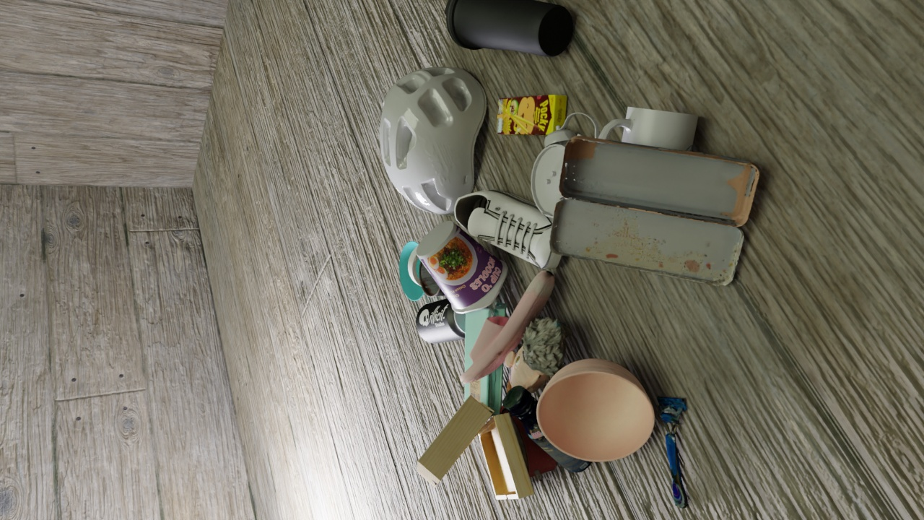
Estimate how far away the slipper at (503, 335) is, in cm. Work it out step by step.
Edge pixels: (552, 274), (466, 384)
True span across the view ≈ 21.8 cm
Span in pixels = √((552 - 466)² + (384 - 274)²) = 140 px
Focal length ≈ 660 px
Distance from the camera = focal length · true span / span in pixels = 660 · 21.8 / 140 = 102.8 cm
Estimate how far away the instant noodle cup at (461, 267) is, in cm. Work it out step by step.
Edge pixels: (419, 242), (493, 302)
True span across the view ≈ 16.1 cm
Span in pixels = √((493 - 419)² + (302 - 242)²) = 95 px
Distance from the camera = focal length · true span / span in pixels = 660 · 16.1 / 95 = 111.9 cm
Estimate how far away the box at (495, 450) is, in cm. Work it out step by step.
Edge pixels: (416, 465), (526, 465)
True span across the view ≈ 17.8 cm
Span in pixels = 526 - 416 = 110 px
Distance from the camera = focal length · true span / span in pixels = 660 · 17.8 / 110 = 106.8 cm
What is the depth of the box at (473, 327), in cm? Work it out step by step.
Edge pixels: (496, 303), (490, 409)
True span across the view ≈ 18.1 cm
Span in pixels = √((496 - 490)² + (409 - 303)²) = 106 px
Distance from the camera = focal length · true span / span in pixels = 660 · 18.1 / 106 = 112.7 cm
